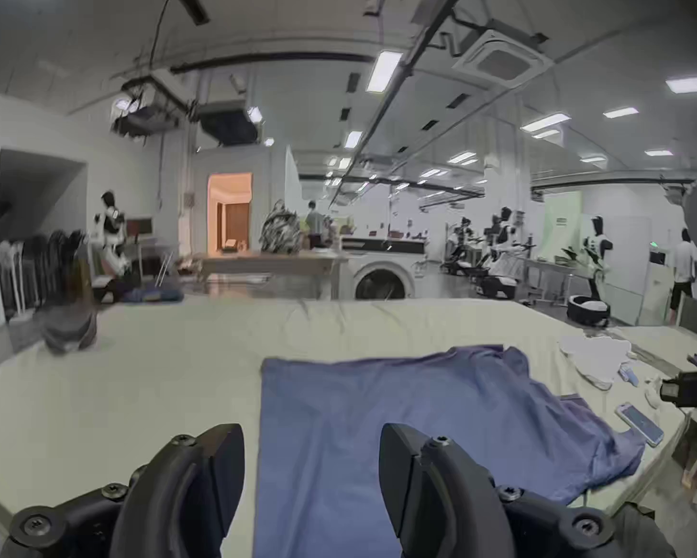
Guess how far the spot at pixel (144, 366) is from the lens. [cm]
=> 46.0 cm
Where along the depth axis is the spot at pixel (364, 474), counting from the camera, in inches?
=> 11.5 in
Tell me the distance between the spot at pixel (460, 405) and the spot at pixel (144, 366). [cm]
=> 66.8 cm
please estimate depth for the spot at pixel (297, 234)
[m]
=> 1.648 m
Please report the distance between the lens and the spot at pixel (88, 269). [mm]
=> 3209 mm
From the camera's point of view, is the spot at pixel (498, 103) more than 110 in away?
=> yes
